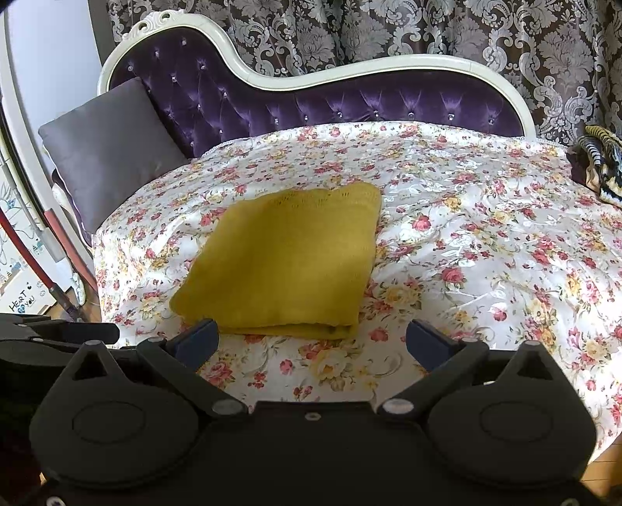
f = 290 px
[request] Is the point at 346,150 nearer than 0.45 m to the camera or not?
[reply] nope
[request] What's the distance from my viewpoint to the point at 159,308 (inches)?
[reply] 12.8 in
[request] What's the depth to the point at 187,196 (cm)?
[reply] 56.4 cm
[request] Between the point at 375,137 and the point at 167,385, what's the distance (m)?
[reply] 0.648 m
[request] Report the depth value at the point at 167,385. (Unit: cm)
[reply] 6.5 cm
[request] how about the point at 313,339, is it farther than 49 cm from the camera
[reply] nope
